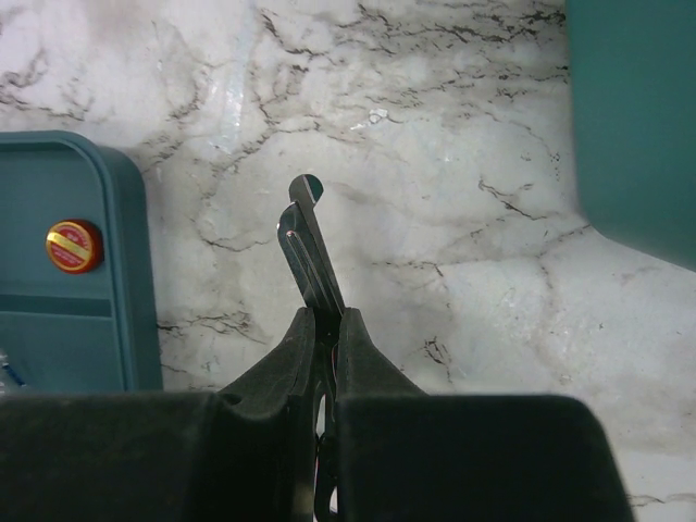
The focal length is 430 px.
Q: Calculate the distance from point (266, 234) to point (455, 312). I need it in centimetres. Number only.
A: 8.9
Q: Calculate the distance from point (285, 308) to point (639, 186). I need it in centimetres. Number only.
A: 14.2
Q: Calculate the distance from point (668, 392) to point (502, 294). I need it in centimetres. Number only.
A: 7.8
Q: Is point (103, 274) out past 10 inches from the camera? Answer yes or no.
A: No
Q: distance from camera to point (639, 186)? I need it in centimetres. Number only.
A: 10.6
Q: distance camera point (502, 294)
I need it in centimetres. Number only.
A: 17.7
